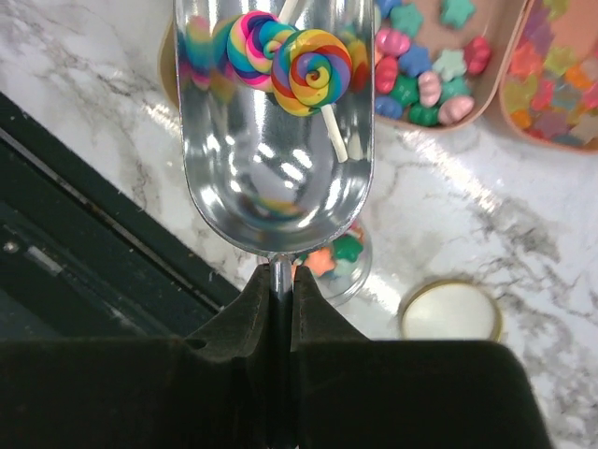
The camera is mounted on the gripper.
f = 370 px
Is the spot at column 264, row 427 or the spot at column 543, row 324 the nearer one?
the spot at column 264, row 427
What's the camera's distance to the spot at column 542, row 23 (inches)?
~9.9 inches
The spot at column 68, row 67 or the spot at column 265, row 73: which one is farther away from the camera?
the spot at column 68, row 67
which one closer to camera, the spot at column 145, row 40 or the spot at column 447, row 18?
the spot at column 447, row 18
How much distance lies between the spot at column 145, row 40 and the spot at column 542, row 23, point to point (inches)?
~11.5 inches
